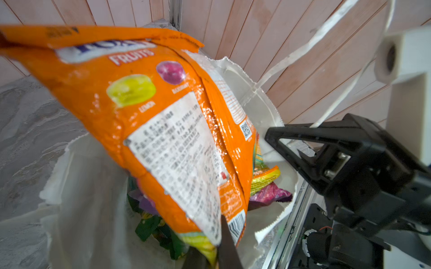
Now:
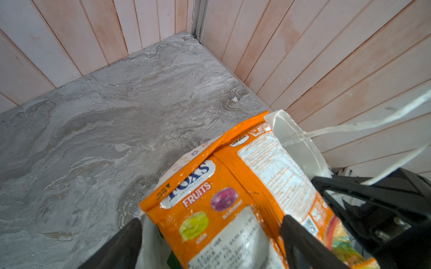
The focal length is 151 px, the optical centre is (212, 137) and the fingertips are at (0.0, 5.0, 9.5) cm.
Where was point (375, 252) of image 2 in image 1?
[325, 192]
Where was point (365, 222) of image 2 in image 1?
[314, 166]
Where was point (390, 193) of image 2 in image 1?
[333, 129]
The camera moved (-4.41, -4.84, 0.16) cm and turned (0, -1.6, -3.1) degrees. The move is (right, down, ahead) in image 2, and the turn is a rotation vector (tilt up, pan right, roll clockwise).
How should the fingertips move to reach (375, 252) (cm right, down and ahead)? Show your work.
Match in image 1: (325, 192)
Lens distortion: small
With the camera's turn undone = (325, 192) rotated by (0, 1.6, 3.1) degrees = (328, 199)
Shift in y = 199 - 252 = -53 px
Pixels from centre = 199 - 137 = 62 px
Depth = (focal length × move down - pixels from centre × move ahead) / shift = (151 × (-4.84) - 62 × 0.16) / (-53) = (-730.84 - 9.92) / (-53) = -740.76 / (-53) = 14.0 cm
Right of the camera ≈ 15.3 cm
Down from the camera ≈ 10.0 cm
From the fingertips = (right, down, depth) - fingertips = (15.3, 10.0, 14.0) - (0.0, 5.0, 9.5) = (15.3, 5.0, 4.5) cm
Would the fingertips close on that exact spot? no
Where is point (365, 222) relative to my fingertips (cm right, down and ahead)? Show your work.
Match in image 1: (314, 166)
Lens distortion: small
With the camera's turn undone = (314, 166) rotated by (0, 1.6, 3.1) degrees = (318, 172)
Shift in y = 172 - 222 = -50 px
Pixels from centre = 172 - 137 = 35 px
Depth = (focal length × move down - pixels from centre × move ahead) / shift = (151 × (-4.84) - 35 × 0.16) / (-50) = (-730.84 - 5.6) / (-50) = -736.44 / (-50) = 14.7 cm
Right of the camera ≈ 15.0 cm
Down from the camera ≈ 7.8 cm
From the fingertips = (right, down, depth) - fingertips = (15.0, 7.8, 14.7) - (0.0, 5.0, 9.5) = (15.0, 2.8, 5.2) cm
Would the fingertips close on that exact spot? no
